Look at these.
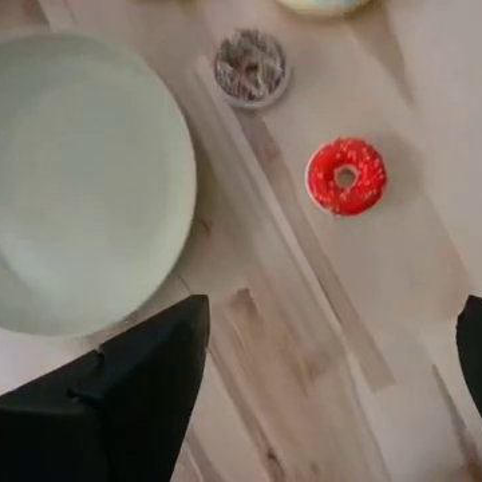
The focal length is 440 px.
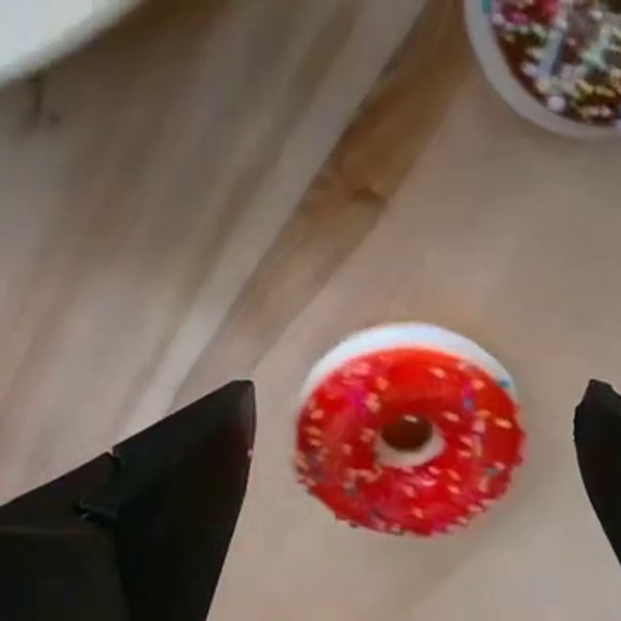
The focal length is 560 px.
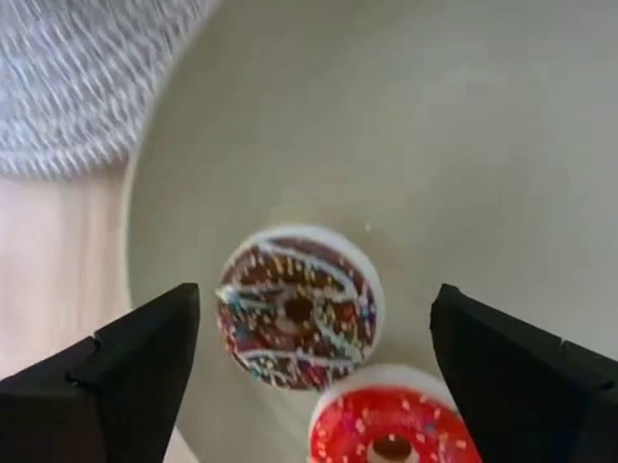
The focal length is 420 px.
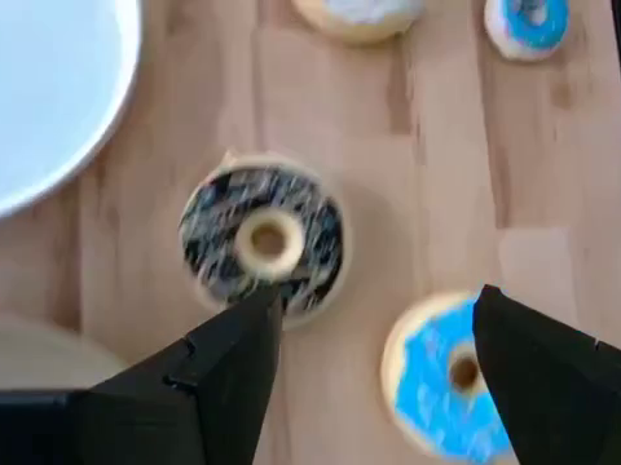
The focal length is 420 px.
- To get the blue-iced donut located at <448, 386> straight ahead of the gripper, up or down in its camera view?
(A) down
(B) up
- A
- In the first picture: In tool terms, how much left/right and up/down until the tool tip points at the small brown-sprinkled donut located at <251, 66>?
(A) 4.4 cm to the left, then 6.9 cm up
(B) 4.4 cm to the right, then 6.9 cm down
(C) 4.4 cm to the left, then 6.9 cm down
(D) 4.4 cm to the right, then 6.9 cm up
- A
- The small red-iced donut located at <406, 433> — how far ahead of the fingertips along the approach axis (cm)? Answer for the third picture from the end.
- 0.5 cm
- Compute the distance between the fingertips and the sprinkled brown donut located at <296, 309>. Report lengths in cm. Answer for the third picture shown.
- 1.1 cm
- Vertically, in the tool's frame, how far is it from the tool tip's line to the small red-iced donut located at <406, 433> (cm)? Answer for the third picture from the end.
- 0.8 cm down
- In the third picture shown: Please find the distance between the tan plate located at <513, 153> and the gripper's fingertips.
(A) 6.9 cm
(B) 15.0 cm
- A
